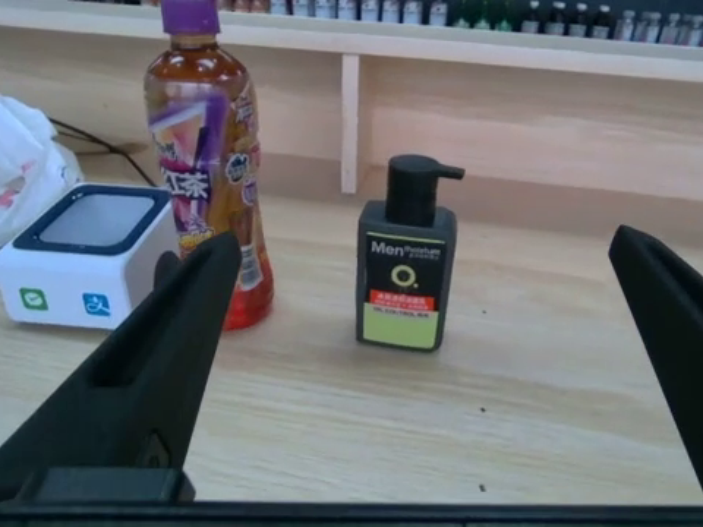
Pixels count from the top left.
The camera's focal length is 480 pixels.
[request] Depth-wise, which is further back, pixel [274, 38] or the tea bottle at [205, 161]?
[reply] The farther one is pixel [274, 38].
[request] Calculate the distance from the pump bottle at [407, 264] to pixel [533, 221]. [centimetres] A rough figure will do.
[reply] The distance is about 27 centimetres.
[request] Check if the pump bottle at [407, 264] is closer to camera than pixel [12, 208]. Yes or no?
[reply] yes
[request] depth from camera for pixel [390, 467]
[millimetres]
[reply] I'd estimate 273 millimetres.
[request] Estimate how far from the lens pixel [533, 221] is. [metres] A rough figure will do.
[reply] Maybe 0.51 metres.
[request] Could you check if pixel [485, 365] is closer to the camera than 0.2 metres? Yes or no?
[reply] no
